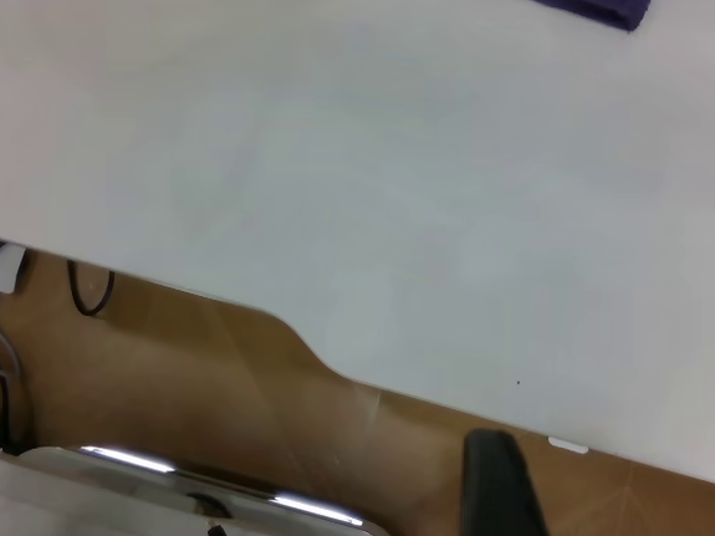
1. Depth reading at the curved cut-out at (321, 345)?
440 mm.
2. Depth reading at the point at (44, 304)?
1184 mm.
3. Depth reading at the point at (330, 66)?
468 mm.
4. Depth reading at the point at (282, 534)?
782 mm.
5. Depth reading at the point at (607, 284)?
432 mm.
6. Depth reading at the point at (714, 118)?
443 mm.
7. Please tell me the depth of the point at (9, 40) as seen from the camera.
489 mm.
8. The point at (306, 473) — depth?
1100 mm.
